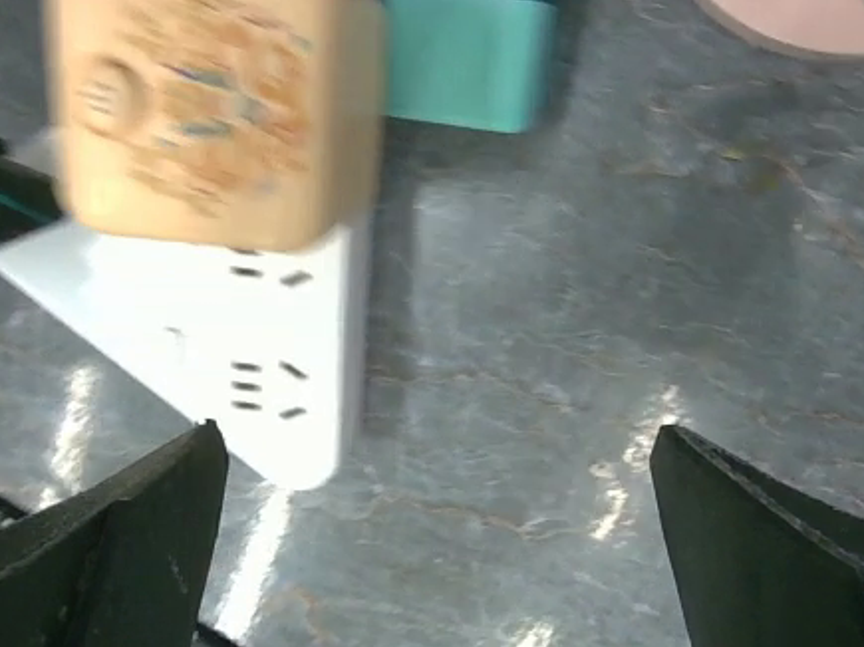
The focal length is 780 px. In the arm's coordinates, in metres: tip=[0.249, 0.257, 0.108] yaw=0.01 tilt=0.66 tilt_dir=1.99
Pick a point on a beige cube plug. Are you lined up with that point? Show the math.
Beige cube plug: at (217, 74)
Going straight down, the gripper lands at: (535, 326)
Offset right in the picture ≈ -0.044 m
Offset up in the picture ≈ 0.069 m
Picture right, in the arm's axes = (cos(yaw), sin(yaw)) = (cos(0.01), sin(0.01)) = (1.000, 0.010)
Picture up, in the arm's axes = (-sin(yaw), cos(yaw)) = (-0.010, 1.000)
Move = offset right × picture right + offset up × picture up = -0.044 × (1.000, 0.010) + 0.069 × (-0.010, 1.000) = (-0.045, 0.069) m
Goal = tip + move = (0.249, 0.257) + (-0.045, 0.069) = (0.204, 0.326) m
Length of the move = √((-0.045)² + 0.069²) = 0.082 m
Lined up (within 0.02 m)? 0.082 ≥ 0.02, so no
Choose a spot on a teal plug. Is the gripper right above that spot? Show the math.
Teal plug: at (467, 0)
Going straight down, the gripper lands at: (535, 326)
Offset right in the picture ≈ -0.013 m
Offset up in the picture ≈ 0.088 m
Picture right, in the arm's axes = (cos(yaw), sin(yaw)) = (cos(0.01), sin(0.01)) = (1.000, 0.010)
Picture up, in the arm's axes = (-sin(yaw), cos(yaw)) = (-0.010, 1.000)
Move = offset right × picture right + offset up × picture up = -0.013 × (1.000, 0.010) + 0.088 × (-0.010, 1.000) = (-0.014, 0.088) m
Goal = tip + move = (0.249, 0.257) + (-0.014, 0.088) = (0.235, 0.345) m
Length of the move = √((-0.014)² + 0.088²) = 0.089 m
Lined up (within 0.02 m)? 0.089 ≥ 0.02, so no
